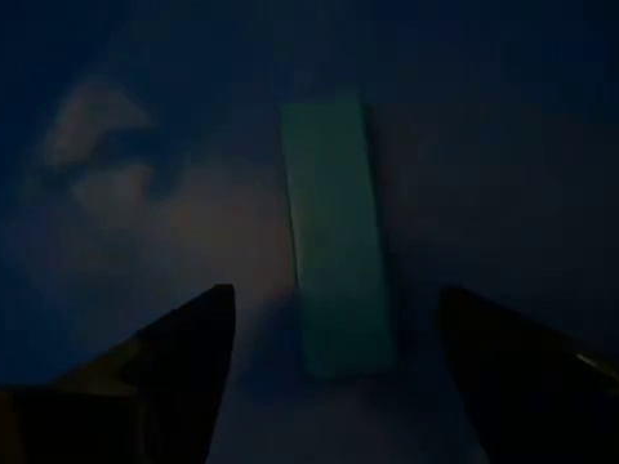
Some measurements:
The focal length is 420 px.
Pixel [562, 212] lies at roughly 133 mm from the camera.
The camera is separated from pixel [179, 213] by 157 mm.
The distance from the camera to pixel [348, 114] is 139 mm.
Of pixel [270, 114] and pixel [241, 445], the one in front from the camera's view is pixel [241, 445].
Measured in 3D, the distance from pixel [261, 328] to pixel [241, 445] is 39 mm.
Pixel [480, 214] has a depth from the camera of 137 mm.
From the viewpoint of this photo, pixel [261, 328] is 144 mm away.
